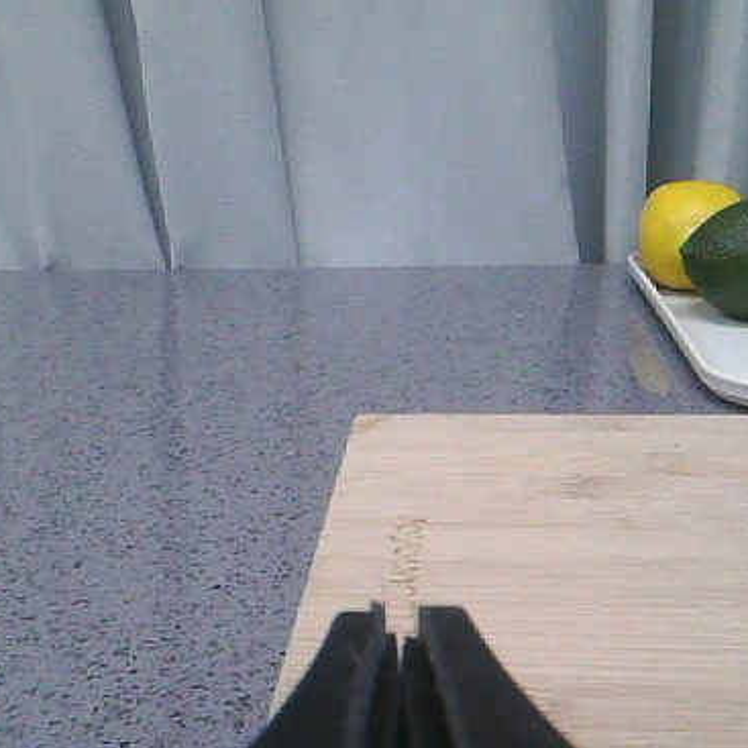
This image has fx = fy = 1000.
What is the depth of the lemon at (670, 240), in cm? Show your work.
Physical span ~ 5.8 cm
Edges: (652, 275), (702, 182)
Span in the image = sqrt((702 - 652)**2 + (275 - 182)**2) = 106 px
Distance = focal length * physical span / span in the image = 1000 * 5.8 / 106 = 54.7 cm
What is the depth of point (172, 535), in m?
0.329
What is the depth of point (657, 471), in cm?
32.9
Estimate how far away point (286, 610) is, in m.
0.286
